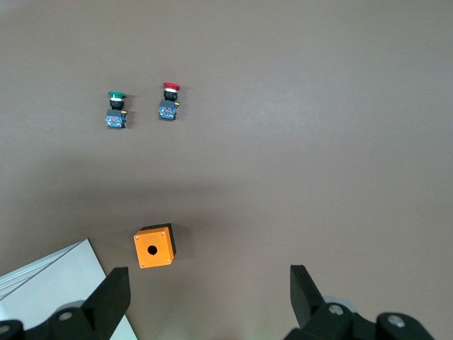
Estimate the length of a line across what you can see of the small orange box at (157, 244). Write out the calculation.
Real span ≈ 8.2 cm
Edges: (136, 249), (173, 242)
Span in pixels = √((173 − 136)² + (249 − 242)²) = 38 px
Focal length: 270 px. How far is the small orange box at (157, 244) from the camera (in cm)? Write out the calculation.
Depth = focal length × real span / span in pixels = 270 × 8.2 / 38 = 58.3 cm
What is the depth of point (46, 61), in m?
0.622
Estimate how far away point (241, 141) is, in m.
0.640
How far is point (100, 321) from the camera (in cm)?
11.7
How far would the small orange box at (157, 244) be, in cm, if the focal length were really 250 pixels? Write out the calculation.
Depth = focal length × real span / span in pixels = 250 × 8.2 / 38 = 53.9 cm
